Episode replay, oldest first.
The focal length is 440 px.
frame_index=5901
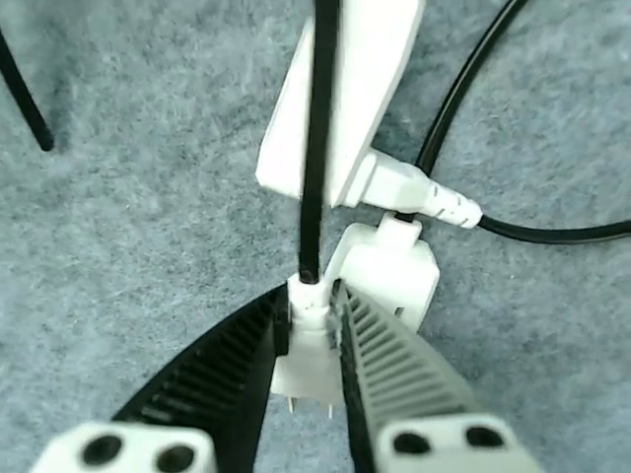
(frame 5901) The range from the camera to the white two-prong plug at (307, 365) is 12.7 cm.
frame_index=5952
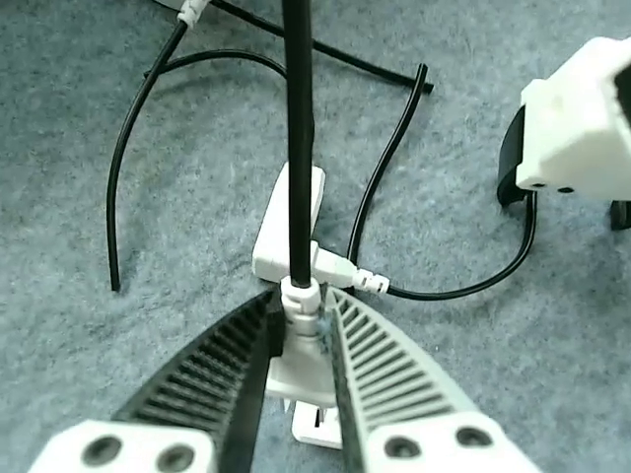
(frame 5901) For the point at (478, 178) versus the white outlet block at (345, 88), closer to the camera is the white outlet block at (345, 88).
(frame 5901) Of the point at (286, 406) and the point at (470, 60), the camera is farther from the point at (286, 406).
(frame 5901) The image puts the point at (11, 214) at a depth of 13.7 cm.
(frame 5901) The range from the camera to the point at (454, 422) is 7.6 cm.
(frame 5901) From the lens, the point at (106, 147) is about 12.5 cm away.
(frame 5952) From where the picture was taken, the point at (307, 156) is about 10.2 cm away.
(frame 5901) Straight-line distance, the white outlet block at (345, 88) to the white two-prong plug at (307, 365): 7.7 cm.
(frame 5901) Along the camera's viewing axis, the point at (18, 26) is 11.1 cm out.
